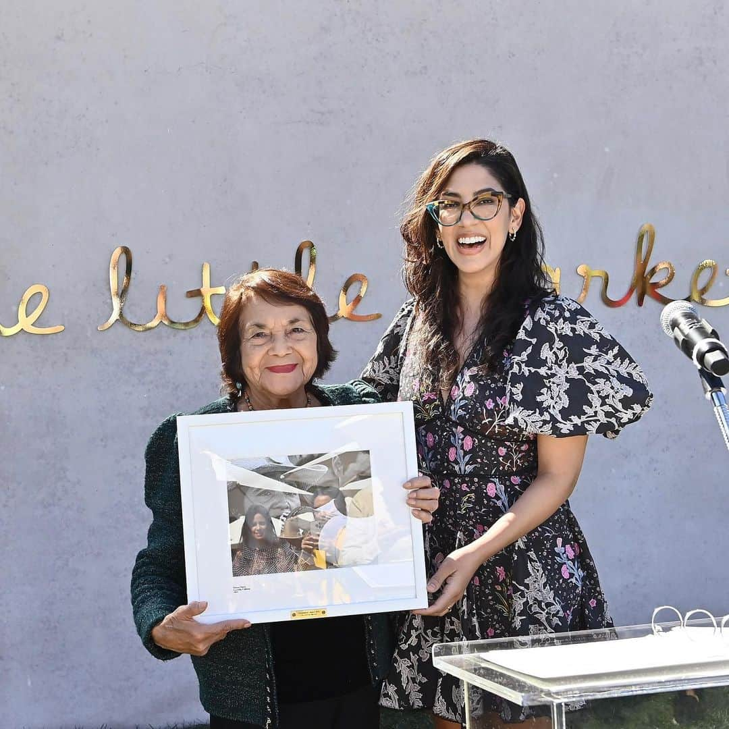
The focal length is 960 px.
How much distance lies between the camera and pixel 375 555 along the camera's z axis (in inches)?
83.7

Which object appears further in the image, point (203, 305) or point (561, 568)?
point (203, 305)

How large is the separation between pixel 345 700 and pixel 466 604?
0.38m

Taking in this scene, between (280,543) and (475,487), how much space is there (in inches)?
20.4

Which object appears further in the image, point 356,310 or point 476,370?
point 356,310

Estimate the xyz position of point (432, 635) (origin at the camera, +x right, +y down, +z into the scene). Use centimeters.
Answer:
(17, 68, 239)

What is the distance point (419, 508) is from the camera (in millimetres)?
2119

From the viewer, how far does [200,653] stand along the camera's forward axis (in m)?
2.05

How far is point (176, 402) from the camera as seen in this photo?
14.0 feet

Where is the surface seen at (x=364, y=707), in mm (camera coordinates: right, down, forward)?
(-1, 816, 2273)

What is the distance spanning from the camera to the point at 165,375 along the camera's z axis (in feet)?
13.9

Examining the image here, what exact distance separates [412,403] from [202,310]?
2.10 meters

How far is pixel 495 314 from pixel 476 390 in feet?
0.70

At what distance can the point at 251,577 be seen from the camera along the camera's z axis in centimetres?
209

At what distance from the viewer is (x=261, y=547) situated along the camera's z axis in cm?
210

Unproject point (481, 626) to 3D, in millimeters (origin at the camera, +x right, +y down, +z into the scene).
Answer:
(290, 648, 2367)

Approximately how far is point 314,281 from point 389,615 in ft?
7.28

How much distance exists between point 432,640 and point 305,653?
0.35 metres

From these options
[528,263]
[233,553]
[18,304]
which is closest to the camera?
[233,553]

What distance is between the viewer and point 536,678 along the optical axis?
4.76 ft

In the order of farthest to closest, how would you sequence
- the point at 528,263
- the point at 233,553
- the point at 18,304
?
the point at 18,304 > the point at 528,263 > the point at 233,553

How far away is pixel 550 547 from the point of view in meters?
2.33

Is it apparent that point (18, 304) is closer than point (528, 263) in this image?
No
